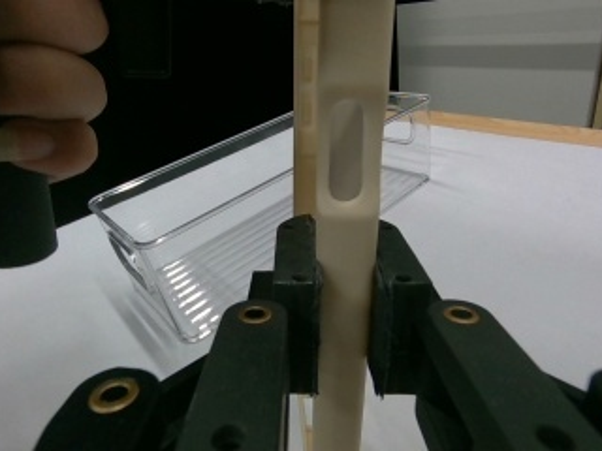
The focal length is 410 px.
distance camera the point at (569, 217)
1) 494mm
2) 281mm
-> 2)
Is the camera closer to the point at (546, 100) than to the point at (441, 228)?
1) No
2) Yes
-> 1)
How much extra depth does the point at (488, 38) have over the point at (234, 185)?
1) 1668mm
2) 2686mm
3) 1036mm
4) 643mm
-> 3)
